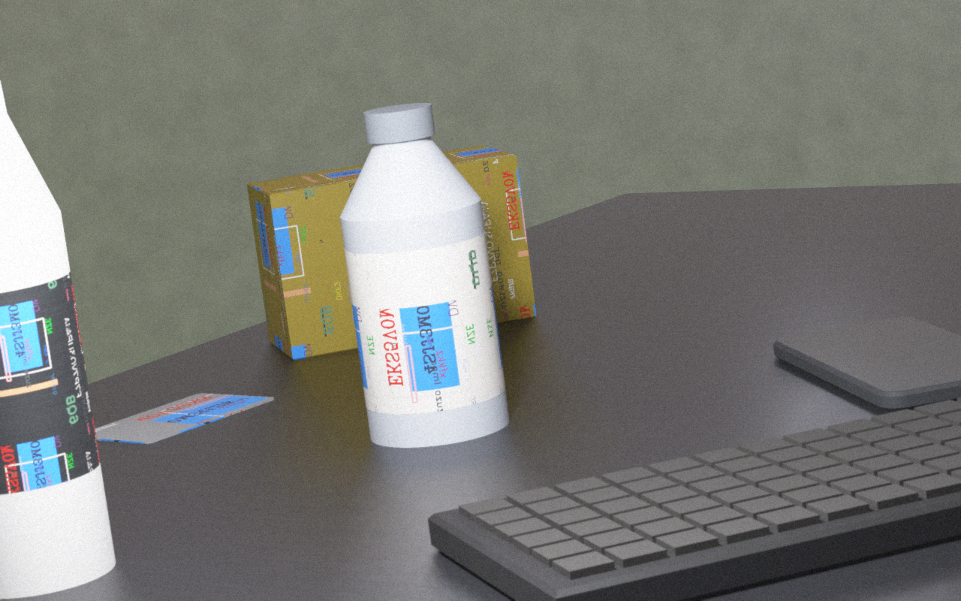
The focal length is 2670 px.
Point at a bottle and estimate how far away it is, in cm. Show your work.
Location: (421, 289)
Endpoints: (397, 105), (441, 444)
Size in the image = sqrt((441 - 397)^2 + (444 - 105)^2) = 342 px
Physical size: about 14.7 cm
Distance = focal length * physical size / size in the image = 2670 * 14.7 / 342 = 114.8 cm
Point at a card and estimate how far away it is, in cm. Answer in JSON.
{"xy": [176, 418], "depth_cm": 128.1}
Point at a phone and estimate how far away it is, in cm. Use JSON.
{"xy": [881, 360], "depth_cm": 117.3}
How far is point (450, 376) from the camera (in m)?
1.153
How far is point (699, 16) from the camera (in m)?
4.265
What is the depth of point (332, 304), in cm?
139.2
